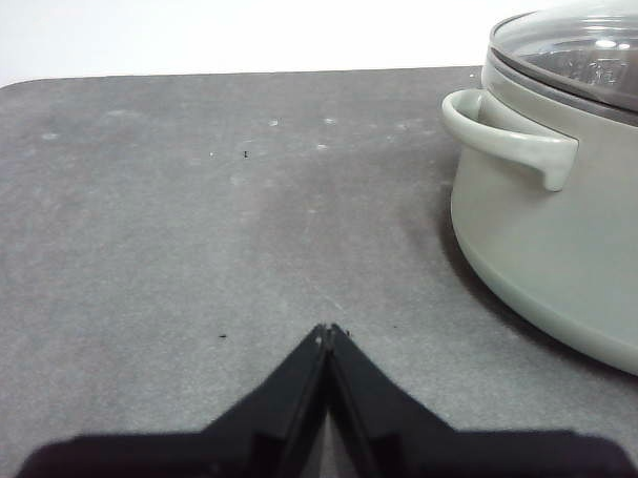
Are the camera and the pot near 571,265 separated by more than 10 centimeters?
Yes.
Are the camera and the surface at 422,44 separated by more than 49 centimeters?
Yes.
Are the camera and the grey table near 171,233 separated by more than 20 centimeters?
Yes.
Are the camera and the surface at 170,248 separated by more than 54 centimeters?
No.
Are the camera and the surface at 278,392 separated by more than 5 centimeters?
Yes.
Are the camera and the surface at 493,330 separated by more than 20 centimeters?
Yes.
